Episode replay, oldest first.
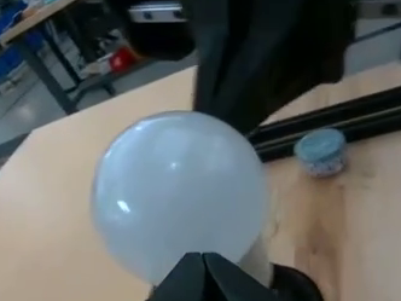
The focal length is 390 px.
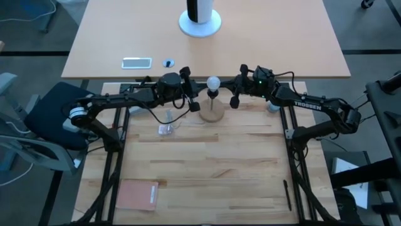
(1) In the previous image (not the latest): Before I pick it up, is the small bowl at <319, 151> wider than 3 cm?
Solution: Yes
